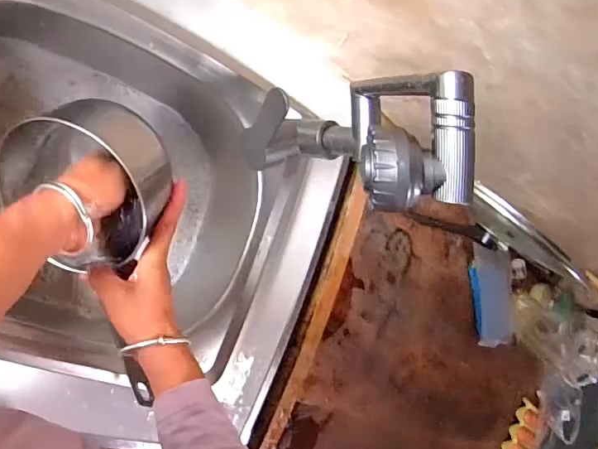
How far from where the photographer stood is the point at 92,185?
34.3 centimetres

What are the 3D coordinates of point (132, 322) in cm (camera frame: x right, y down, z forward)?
(-12.6, 7.5, 37.0)

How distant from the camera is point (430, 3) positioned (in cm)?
42.7

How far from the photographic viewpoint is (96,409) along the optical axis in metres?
0.448

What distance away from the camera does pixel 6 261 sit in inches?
10.76

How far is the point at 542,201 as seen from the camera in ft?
2.593

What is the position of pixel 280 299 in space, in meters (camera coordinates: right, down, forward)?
(-0.022, 0.089, 0.608)

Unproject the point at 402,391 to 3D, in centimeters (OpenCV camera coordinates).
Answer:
(19.9, 28.0, 86.6)

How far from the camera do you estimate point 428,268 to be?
0.846 meters

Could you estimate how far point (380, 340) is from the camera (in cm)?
77.8

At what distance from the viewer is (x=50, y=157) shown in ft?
1.437

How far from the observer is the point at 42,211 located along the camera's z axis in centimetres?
30.8

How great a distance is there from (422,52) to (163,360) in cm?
40.0
